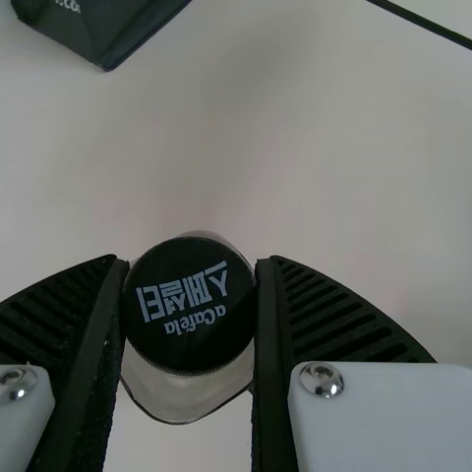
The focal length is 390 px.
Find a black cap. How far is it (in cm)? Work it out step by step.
Position in the image: (190, 289)
Edges: (189, 236), (189, 374)
Apparent span = 374 - 236 = 138 px
Physical span ~ 3.8 cm
Depth = focal length * physical span / apparent span = 390 * 3.8 / 138 = 10.7 cm
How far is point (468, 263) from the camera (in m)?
0.338
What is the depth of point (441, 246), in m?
0.343
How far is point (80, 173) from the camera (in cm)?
35.5
